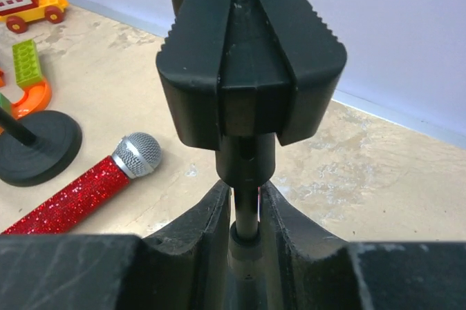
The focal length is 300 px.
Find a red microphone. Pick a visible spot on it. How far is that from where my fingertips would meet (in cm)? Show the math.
Where the fingertips would meet: at (241, 201), depth ≈ 14.8 cm
Red microphone: at (133, 161), depth ≈ 32.6 cm
Ahead = object depth - fingertip depth = 32.6 - 14.8 = 17.8 cm
Right of the fingertips ≈ -12.0 cm
Down from the fingertips ≈ -1.2 cm
Straight-line distance = √(ahead² + right² + down²) = √(17.8² + (-12.0)² + (-1.2)²) = 21.5 cm
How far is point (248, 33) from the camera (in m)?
0.082
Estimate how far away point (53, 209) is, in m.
0.307
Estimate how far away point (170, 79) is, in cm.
6.8
